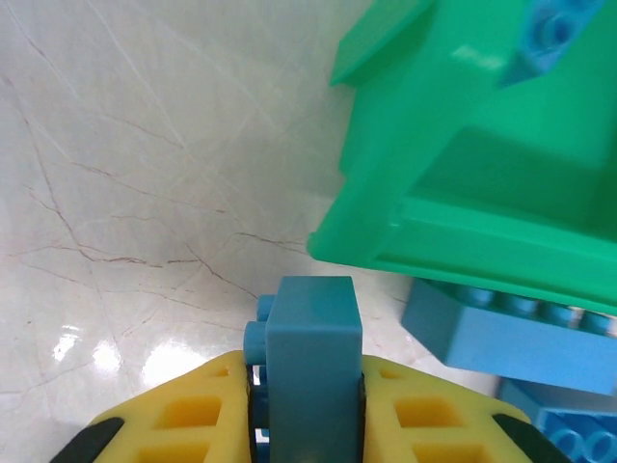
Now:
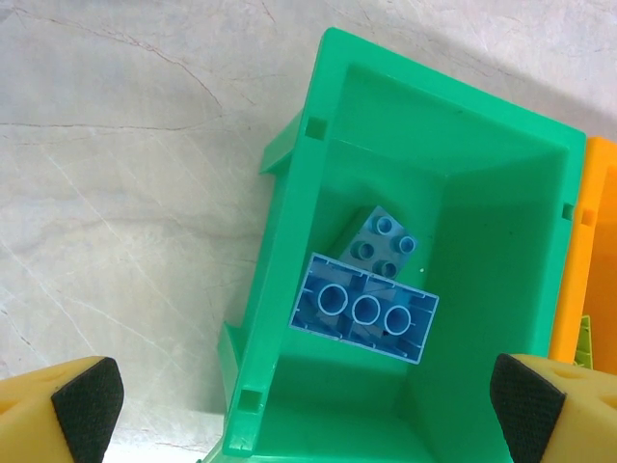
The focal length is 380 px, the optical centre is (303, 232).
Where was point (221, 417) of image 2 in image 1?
[330, 204]
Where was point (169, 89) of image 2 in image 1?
out of view
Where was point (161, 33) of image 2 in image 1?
out of view
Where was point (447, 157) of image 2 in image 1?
out of view
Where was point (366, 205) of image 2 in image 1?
out of view
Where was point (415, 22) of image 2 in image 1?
out of view
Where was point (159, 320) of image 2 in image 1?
[238, 38]
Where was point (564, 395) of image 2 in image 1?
on the gripper
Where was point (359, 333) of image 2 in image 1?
moved
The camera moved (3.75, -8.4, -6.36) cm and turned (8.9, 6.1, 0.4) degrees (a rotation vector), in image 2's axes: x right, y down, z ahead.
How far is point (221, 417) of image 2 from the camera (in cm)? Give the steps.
Same point in image 1: (330, 204)
Lens distortion: small
With the camera's turn undone = (330, 204) rotated by (-8.9, -6.1, -0.4) degrees = (289, 263)
Parallax in y = 263 − 417 = -154 px
Pixels from centre = 263 − 232 = 31 px
Depth = (focal length × move down − pixels from centre × move ahead) ÷ parallax = (380 × (-8.4) − 31 × (-6.36)) ÷ (-154) = (-3192 − (-197.16)) ÷ (-154) = -2994.84 ÷ (-154) = 19.4 cm
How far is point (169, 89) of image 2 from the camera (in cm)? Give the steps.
Same point in image 1: out of view, so can't triangulate
Depth by eye ≈ 18.5 cm
